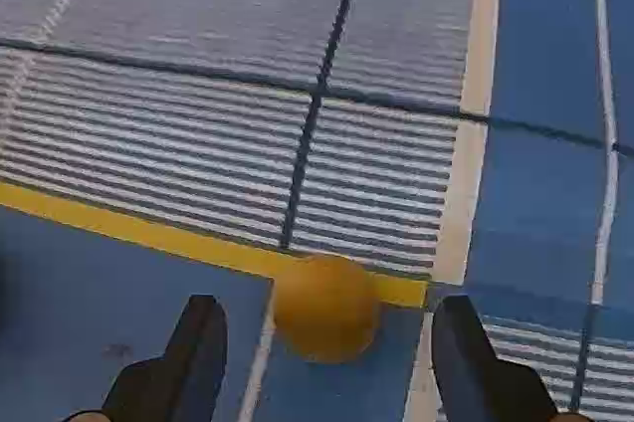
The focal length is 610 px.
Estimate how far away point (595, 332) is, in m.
0.130
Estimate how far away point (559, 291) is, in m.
0.135
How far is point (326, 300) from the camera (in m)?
0.124
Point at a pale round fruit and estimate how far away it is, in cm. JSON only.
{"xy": [326, 304], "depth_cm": 12.4}
